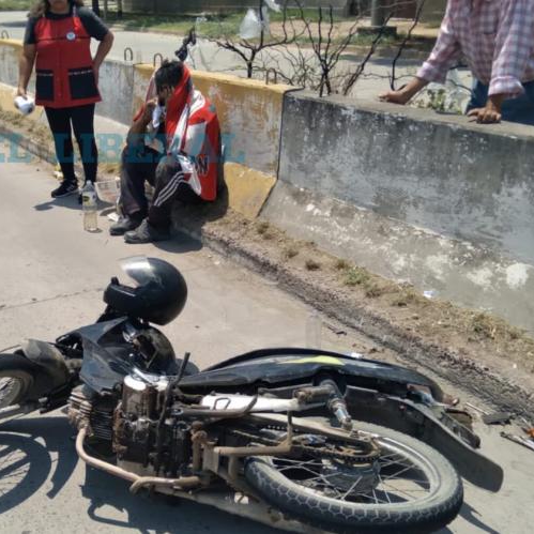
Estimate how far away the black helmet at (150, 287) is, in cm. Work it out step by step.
Opposite edges: (103, 293), (188, 293)
Physical size ≈ 35.3 cm
Size in the image = 188 − 103 = 85 px
Focal length ≈ 730 px
Depth = focal length × physical size / size in the image = 730 × 35.3 / 85 = 303.2 cm
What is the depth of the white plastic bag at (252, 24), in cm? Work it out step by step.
Opposite edges: (259, 8), (247, 40)
Physical size ≈ 30.1 cm
Size in the image = √((259 − 247)² + (40 − 8)²) = 34 px
Depth = focal length × physical size / size in the image = 730 × 30.1 / 34 = 646.3 cm
